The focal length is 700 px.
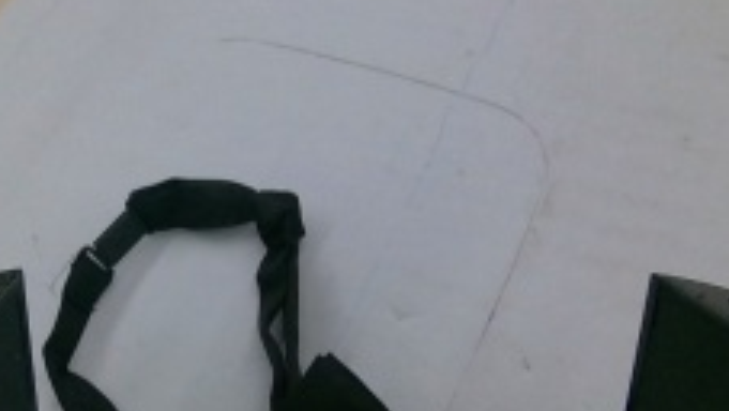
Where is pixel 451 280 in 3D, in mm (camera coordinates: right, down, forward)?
(25, 23, 212)

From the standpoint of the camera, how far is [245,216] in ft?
0.728

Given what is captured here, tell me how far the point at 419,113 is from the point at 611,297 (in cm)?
8.6

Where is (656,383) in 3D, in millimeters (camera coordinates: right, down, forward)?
(37, 23, 94)

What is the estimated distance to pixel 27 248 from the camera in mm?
231

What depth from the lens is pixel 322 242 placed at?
222 mm

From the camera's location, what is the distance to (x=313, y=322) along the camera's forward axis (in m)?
0.208

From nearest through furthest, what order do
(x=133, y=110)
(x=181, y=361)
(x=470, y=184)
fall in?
(x=181, y=361), (x=470, y=184), (x=133, y=110)

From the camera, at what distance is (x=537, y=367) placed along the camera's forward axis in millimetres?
197

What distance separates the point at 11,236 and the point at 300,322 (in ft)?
0.368

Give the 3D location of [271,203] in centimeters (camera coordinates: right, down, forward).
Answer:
(-2.9, 0.0, 21.7)

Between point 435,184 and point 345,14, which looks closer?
point 435,184

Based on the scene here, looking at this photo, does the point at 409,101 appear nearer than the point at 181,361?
No

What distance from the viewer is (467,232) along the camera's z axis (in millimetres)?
220

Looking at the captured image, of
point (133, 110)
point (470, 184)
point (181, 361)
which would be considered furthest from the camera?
point (133, 110)

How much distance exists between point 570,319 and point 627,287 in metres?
0.019

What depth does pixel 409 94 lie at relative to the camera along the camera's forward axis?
0.250 meters

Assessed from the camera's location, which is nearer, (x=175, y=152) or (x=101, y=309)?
(x=101, y=309)

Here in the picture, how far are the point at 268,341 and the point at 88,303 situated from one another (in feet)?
0.202

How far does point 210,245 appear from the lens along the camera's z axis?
22.5cm

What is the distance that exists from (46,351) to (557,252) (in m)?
0.155

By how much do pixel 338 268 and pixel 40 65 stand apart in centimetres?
15.8

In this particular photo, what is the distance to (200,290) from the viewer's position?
0.217 metres
